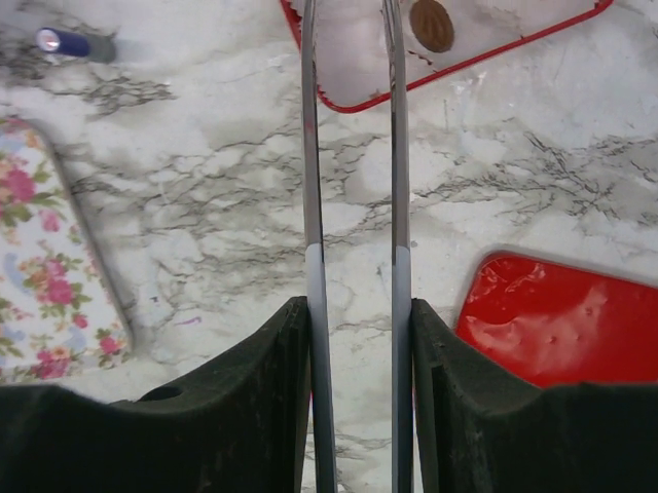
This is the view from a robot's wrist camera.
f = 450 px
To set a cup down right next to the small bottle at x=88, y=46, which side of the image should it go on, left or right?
left
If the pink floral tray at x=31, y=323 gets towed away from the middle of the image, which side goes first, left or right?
left
